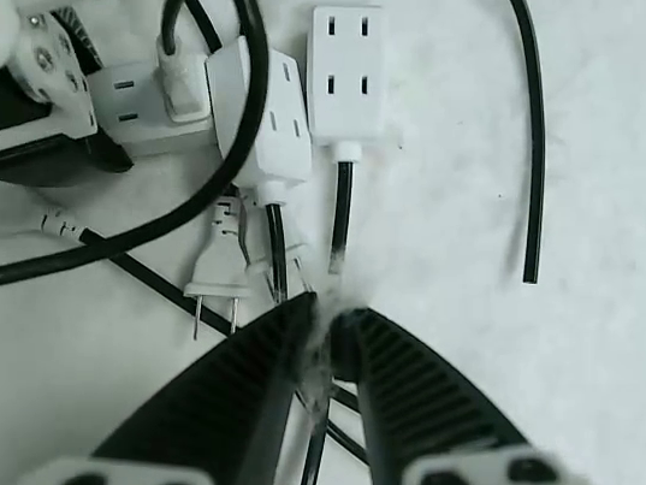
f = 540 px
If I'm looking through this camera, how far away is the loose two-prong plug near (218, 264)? roughly 19.5 centimetres
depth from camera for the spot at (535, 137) roughly 20.8 centimetres
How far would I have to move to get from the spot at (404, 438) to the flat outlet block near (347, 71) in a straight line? roughly 13.8 centimetres
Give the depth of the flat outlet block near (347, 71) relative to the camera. roughly 19.1 centimetres
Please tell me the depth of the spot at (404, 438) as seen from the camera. roughly 8.8 centimetres
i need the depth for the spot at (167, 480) roughly 7.4 centimetres
